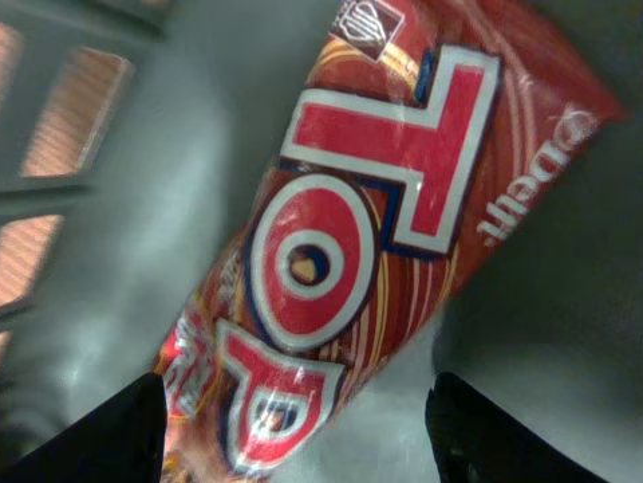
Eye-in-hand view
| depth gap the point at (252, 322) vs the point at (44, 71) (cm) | 2 |
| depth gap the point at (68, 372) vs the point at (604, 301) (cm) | 3 |
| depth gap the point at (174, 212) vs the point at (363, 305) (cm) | 2 |
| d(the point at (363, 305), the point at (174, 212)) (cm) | 5 |
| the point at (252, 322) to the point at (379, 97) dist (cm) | 5 |
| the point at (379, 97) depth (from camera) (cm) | 7 |
